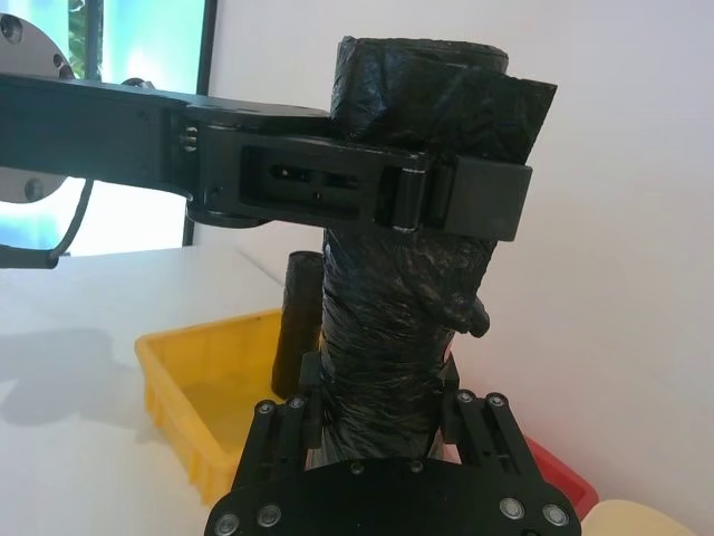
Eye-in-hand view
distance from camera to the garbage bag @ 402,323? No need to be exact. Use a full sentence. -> The estimated depth of the garbage bag @ 402,323 from the camera is 133 millimeters.
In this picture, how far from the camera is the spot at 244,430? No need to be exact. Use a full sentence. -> The distance between the lens and the spot at 244,430 is 433 millimeters.
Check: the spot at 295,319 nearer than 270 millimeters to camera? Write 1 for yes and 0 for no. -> 0
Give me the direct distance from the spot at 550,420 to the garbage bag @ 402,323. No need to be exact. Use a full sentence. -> A string stretched from the spot at 550,420 to the garbage bag @ 402,323 would measure 406 millimeters.
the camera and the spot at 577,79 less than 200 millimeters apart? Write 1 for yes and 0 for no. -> 0
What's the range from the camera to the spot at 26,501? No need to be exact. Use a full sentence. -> The spot at 26,501 appears at a camera distance of 329 millimeters.
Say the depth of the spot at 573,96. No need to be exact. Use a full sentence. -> The depth of the spot at 573,96 is 403 millimeters.
